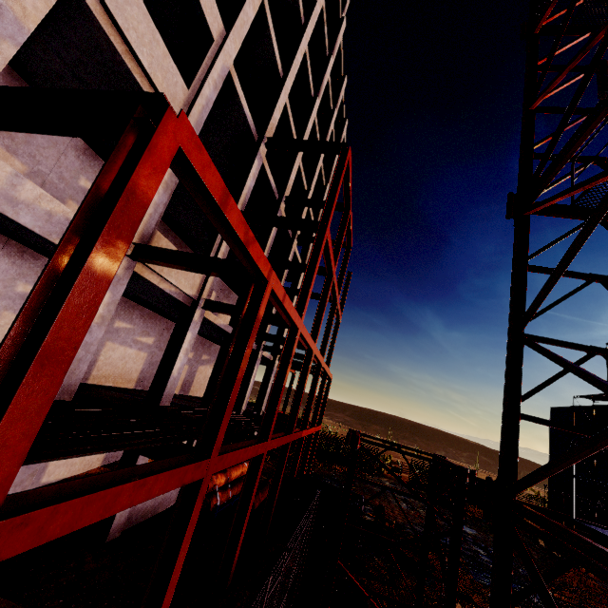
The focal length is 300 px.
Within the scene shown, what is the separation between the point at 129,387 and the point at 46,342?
1407 centimetres

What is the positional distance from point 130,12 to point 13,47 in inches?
123

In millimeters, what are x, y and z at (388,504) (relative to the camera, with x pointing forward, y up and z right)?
(22234, -14696, 6149)

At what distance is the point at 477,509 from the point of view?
29.1 metres

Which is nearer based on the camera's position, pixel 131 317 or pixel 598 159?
pixel 598 159

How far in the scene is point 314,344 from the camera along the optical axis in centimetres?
1411

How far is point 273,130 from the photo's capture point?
47.1 feet

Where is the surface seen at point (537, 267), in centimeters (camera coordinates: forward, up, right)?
(521, 63, 400)

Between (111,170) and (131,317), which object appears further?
(131,317)

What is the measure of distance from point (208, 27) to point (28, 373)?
11.3 metres

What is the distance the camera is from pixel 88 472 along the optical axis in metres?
13.0

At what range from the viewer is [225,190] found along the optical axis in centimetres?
439

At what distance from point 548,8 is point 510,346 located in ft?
23.8

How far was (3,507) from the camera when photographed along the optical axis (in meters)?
2.66

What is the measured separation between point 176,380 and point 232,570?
5844 millimetres

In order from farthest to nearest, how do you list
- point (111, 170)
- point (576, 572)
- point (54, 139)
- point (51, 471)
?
point (576, 572), point (51, 471), point (54, 139), point (111, 170)

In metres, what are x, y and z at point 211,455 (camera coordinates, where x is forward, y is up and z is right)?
(5.70, -2.84, -1.74)

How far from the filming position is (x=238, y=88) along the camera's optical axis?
11523mm

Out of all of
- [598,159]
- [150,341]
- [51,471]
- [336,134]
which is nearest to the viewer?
[598,159]

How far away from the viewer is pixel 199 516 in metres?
12.3

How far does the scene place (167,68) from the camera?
7.98m

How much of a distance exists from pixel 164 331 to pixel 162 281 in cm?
742

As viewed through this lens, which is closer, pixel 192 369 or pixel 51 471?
pixel 51 471
